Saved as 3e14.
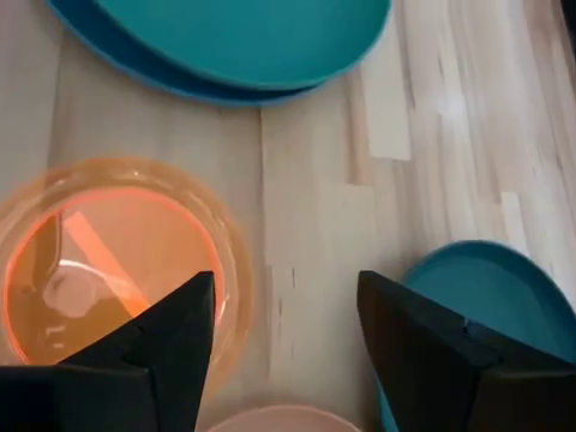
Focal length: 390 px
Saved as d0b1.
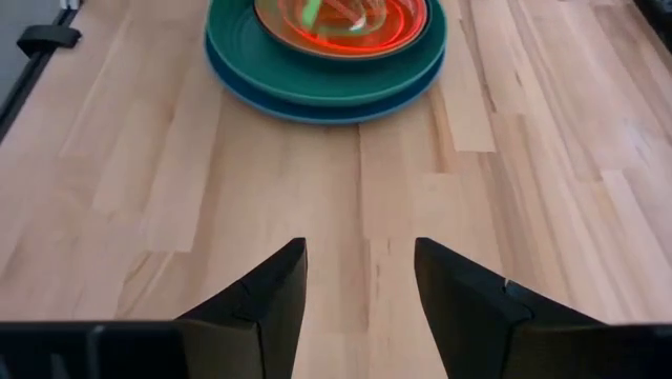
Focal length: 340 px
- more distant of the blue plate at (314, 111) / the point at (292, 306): the blue plate at (314, 111)
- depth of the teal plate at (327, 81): 13.3 in
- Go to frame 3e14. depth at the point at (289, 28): 12.2 in
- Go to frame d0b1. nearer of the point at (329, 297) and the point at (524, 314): the point at (524, 314)
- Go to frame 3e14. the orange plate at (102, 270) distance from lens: 8.7 in
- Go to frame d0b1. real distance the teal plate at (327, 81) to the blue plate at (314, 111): 1.6 in
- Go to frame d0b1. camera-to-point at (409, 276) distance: 10.6 in
